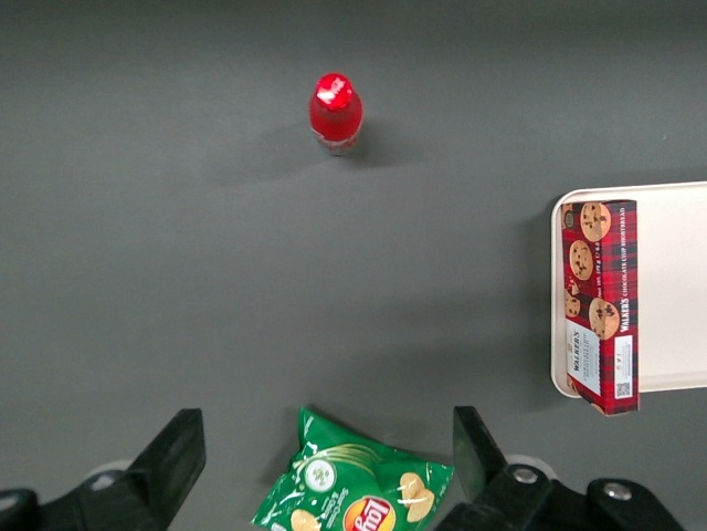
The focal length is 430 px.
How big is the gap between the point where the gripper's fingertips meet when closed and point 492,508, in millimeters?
86

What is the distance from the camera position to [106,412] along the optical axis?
53.5 cm

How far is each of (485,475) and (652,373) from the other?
0.573m

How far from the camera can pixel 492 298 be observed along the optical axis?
0.535 metres

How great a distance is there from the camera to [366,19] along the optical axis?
48.2 cm

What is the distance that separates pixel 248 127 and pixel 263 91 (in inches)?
1.76

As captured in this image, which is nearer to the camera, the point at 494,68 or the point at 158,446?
the point at 158,446

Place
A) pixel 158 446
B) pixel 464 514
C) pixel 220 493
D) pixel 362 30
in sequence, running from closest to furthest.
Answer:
pixel 464 514
pixel 158 446
pixel 362 30
pixel 220 493

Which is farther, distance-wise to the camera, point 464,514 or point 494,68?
point 494,68

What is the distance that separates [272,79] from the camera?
487mm

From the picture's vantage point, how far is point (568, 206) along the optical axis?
497 mm

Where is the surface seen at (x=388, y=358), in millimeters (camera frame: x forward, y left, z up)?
(541, -40, -110)

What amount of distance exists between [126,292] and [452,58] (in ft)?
1.554

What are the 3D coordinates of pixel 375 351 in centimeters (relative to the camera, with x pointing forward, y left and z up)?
(53.8, -2.3, -10.0)

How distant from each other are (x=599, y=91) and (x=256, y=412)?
0.571 m

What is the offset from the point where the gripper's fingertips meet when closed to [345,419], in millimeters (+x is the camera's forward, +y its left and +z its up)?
(387, 3, -138)

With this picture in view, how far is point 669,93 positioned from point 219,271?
0.579 metres

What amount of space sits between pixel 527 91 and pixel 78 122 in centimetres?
51.8

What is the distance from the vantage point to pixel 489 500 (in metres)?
0.093

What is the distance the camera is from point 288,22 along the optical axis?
0.479m

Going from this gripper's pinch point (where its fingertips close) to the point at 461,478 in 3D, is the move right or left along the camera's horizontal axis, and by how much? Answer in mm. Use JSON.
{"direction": "right", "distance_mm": 45}

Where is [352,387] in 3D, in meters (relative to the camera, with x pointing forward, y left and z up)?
(0.544, 0.005, -0.148)

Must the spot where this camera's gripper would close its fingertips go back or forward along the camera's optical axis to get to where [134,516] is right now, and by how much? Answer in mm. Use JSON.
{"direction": "back", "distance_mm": 77}

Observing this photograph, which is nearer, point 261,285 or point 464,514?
point 464,514

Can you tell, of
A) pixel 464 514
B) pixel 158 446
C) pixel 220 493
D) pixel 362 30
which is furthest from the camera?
pixel 220 493

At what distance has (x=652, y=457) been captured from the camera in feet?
1.889

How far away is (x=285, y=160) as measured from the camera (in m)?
0.500
